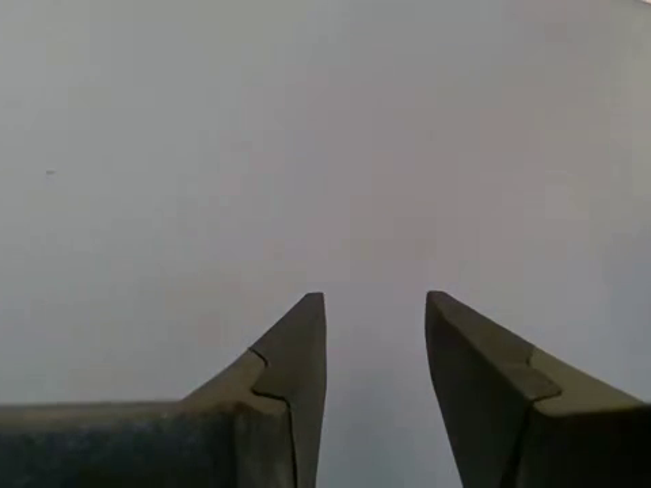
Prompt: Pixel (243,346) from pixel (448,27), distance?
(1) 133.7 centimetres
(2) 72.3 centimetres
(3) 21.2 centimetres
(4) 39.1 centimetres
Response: (3) 21.2 centimetres

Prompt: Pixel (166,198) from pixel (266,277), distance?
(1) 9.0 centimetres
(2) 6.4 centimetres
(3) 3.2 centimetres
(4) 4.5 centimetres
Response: (4) 4.5 centimetres

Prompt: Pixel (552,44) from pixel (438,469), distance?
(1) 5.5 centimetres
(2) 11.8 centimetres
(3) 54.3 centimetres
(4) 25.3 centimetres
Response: (4) 25.3 centimetres

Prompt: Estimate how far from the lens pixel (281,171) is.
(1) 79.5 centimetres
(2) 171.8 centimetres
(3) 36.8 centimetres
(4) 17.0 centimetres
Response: (4) 17.0 centimetres

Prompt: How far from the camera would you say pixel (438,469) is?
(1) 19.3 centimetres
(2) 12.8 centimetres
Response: (2) 12.8 centimetres

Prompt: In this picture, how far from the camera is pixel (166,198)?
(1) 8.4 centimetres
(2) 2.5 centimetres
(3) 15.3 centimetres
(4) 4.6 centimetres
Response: (3) 15.3 centimetres

